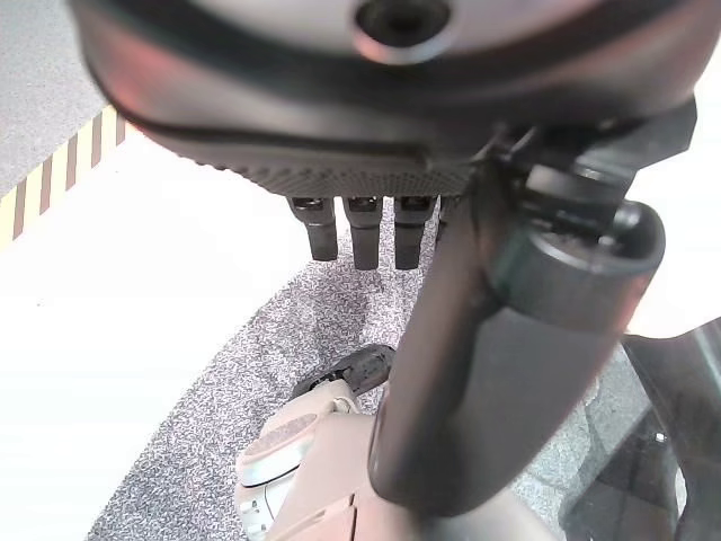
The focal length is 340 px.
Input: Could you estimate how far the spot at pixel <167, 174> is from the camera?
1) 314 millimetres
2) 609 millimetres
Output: 2
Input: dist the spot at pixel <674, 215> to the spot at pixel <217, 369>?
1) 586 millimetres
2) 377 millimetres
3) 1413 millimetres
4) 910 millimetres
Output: 1
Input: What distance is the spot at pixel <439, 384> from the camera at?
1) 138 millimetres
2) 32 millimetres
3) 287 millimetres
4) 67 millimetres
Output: 4
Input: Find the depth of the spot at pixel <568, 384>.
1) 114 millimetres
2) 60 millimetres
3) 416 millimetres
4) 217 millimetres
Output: 2
